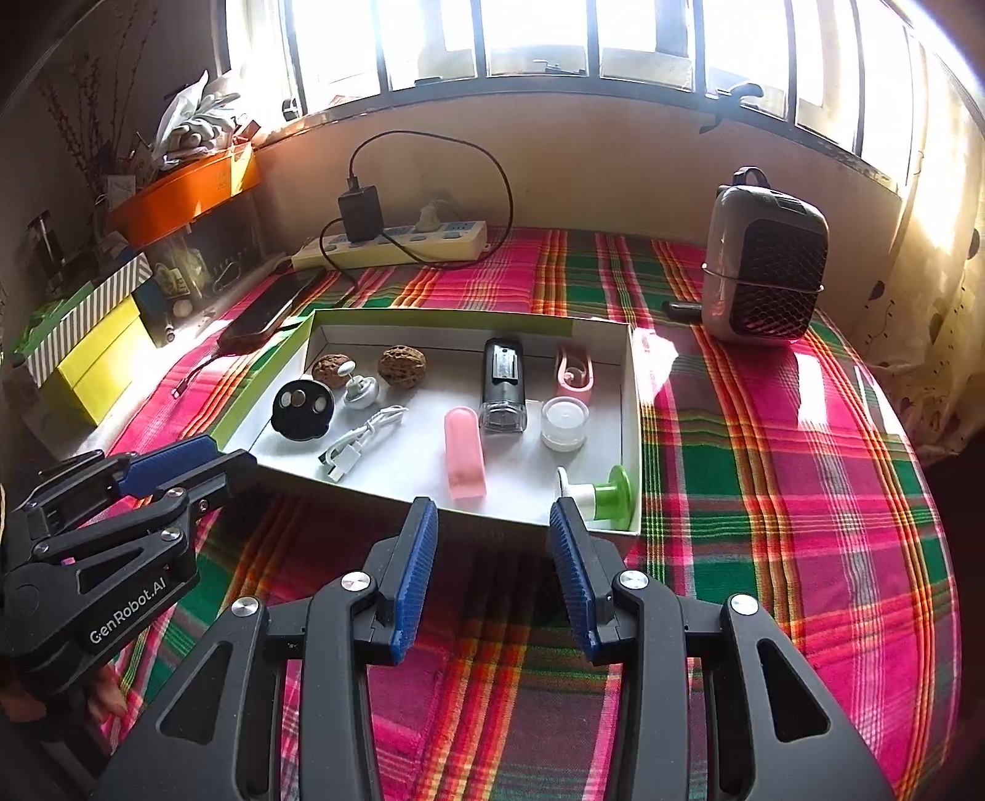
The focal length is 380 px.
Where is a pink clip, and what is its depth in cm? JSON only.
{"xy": [463, 446], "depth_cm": 18.5}
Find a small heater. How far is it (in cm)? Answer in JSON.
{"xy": [767, 240], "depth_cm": 19.7}
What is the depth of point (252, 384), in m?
0.22
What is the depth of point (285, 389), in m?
0.23
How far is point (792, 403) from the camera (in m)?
0.22
